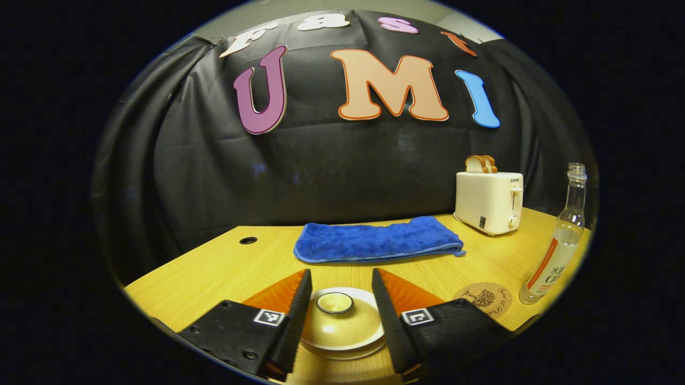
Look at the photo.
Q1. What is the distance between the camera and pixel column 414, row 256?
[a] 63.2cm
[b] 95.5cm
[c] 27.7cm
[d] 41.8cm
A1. c

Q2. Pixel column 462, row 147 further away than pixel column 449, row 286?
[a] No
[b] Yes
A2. b

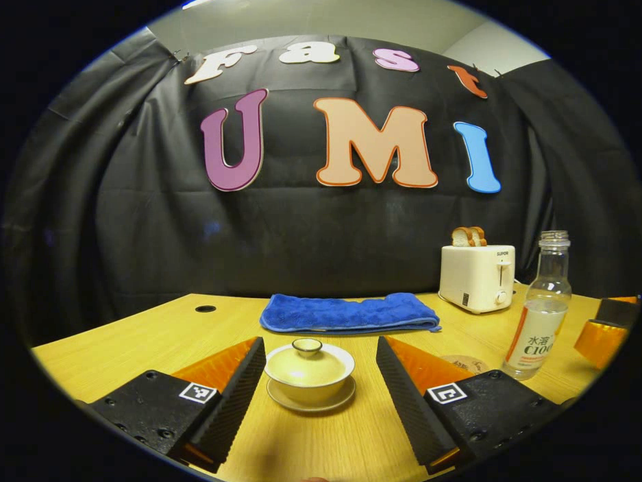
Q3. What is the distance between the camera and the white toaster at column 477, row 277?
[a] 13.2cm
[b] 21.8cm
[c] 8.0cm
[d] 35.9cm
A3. d

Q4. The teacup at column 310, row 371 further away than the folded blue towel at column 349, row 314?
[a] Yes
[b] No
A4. b

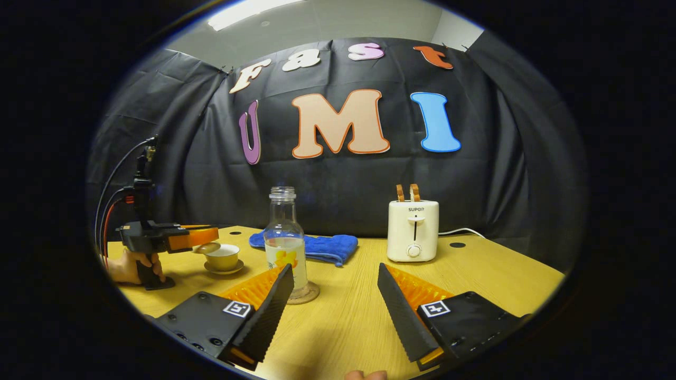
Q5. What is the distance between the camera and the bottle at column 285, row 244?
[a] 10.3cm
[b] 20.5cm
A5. b

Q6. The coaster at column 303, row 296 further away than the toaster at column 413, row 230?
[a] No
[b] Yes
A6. a

